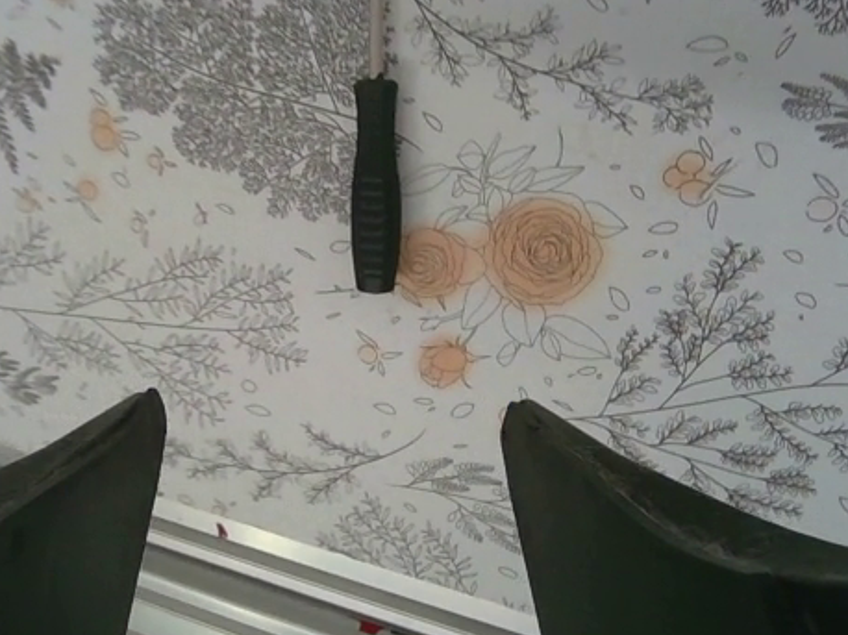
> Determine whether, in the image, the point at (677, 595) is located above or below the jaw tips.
below
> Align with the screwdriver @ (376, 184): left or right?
right
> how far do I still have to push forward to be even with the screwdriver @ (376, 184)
about 4.6 in
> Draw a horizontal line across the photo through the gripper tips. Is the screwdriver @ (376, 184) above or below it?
above
